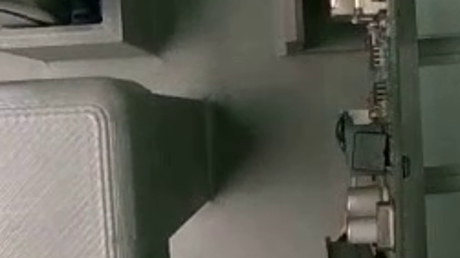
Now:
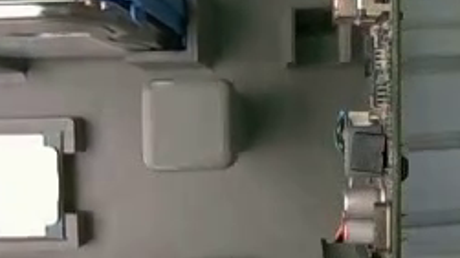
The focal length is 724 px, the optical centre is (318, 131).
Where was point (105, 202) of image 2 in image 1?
out of view
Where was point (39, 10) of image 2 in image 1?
out of view
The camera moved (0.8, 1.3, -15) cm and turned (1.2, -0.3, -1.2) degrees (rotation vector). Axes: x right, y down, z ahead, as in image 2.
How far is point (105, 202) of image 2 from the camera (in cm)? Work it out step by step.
In image 1: out of view, so can't triangulate
Depth by eye ≈ 36.7 cm
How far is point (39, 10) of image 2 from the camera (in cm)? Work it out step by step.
In image 1: out of view, so can't triangulate
Depth by eye ≈ 22.1 cm
